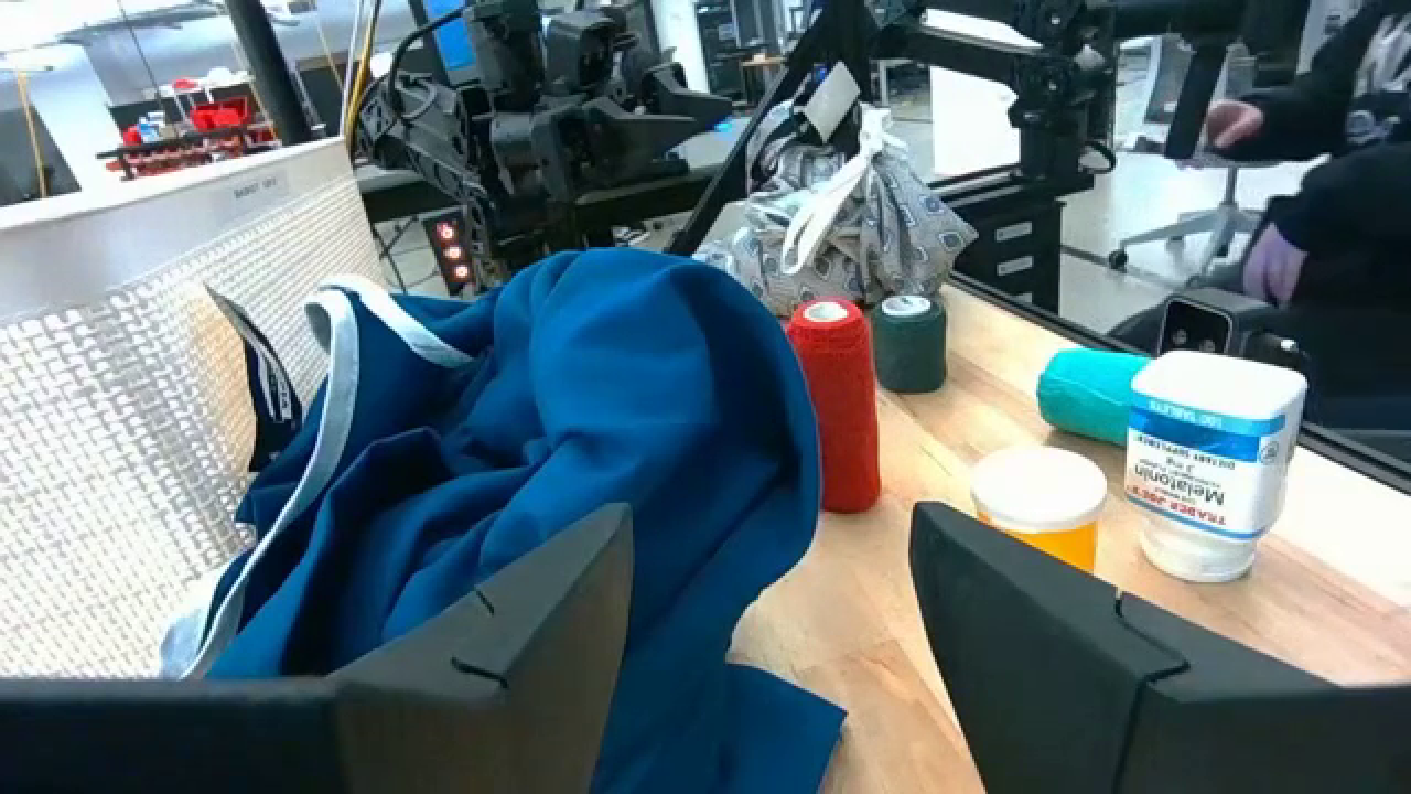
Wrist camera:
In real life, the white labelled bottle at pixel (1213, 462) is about 0.089 m long.
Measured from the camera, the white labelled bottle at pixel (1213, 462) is 0.259 m away.
